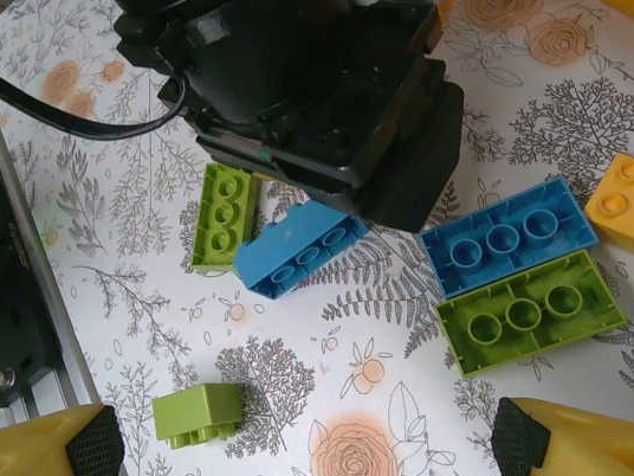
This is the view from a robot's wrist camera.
> To push the blue brick at pixel (x=538, y=224) toward the small green brick at pixel (x=205, y=412), which side of the blue brick at pixel (x=538, y=224) does my hand go on, left or right, from the camera's view?
right
> If y increases upward from the bottom of the image, is the y of the blue brick at pixel (x=538, y=224) minus the y of the small green brick at pixel (x=205, y=412) positive or negative?
positive
> If a robot asked for the rightmost of the orange lego at pixel (x=631, y=208) and the small green brick at pixel (x=205, y=412) picked the orange lego at pixel (x=631, y=208), did it make a mistake?
no
> If you stood beside the camera facing the same way as the lens, which side is the blue brick at pixel (x=538, y=224) on, left or right?
right
